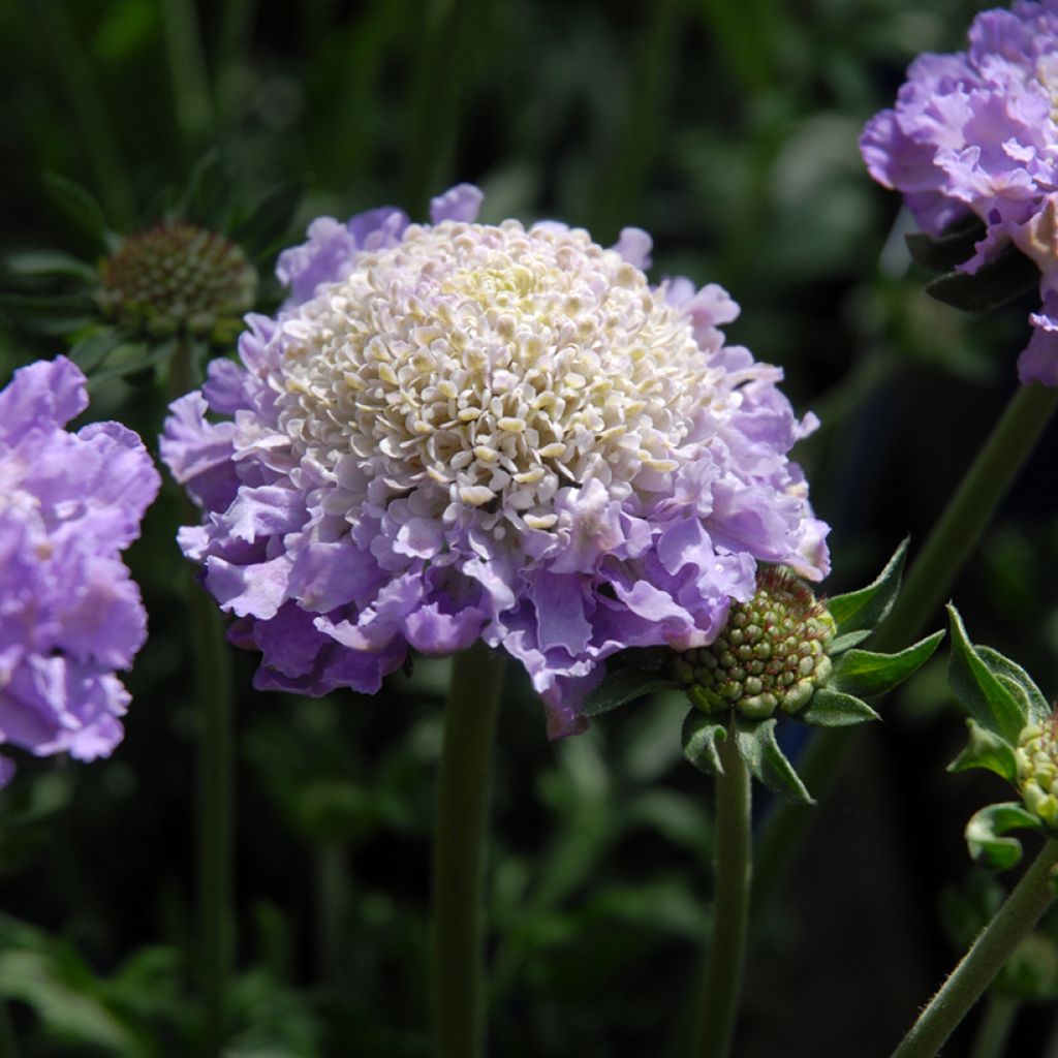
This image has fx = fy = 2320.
Q1. How far is the creamy white florets seen at (494, 372) from me, looking through this camera (centimetres)? Use a full sentence.
A1. The creamy white florets seen at (494, 372) sits 17.7cm from the camera.

Q2. How far does the camera sit from the green flower bud seen at (763, 651) (centimetres)? Use a full sentence.
A2. The camera sees the green flower bud seen at (763, 651) at a depth of 17.5cm.

Q3. Between the flower stalk seen at (212, 782) and the point at (454, 582), what's closest to the camera? Use a full sentence.
A3. Looking at the flower stalk seen at (212, 782) and the point at (454, 582), the camera sits closer to the point at (454, 582).

Q4. I want to know how far the point at (993, 285) is from the camera. Report lengths in centimetres. Use a full sentence.
A4. From where the picture was taken, the point at (993, 285) is about 19.1cm away.

Q5. What distance separates the point at (993, 285) from the flower stalk seen at (212, 782) (centimetres)? Use a full sentence.
A5. As the crow flies, the point at (993, 285) to the flower stalk seen at (212, 782) is 8.8cm.

Q6. What's the additional depth of the point at (175, 294) compared with the point at (104, 691) (centimetres)? Use a full sentence.
A6. The additional distance from the camera to the point at (175, 294), beyond the point at (104, 691), is 5.0cm.

Q7. Give the 3D distance separating the creamy white florets seen at (494, 372) and the green flower bud seen at (763, 651). Report lengths in centimetres. Use a full sentence.
A7. The real-world distance between the creamy white florets seen at (494, 372) and the green flower bud seen at (763, 651) is approximately 2.9cm.

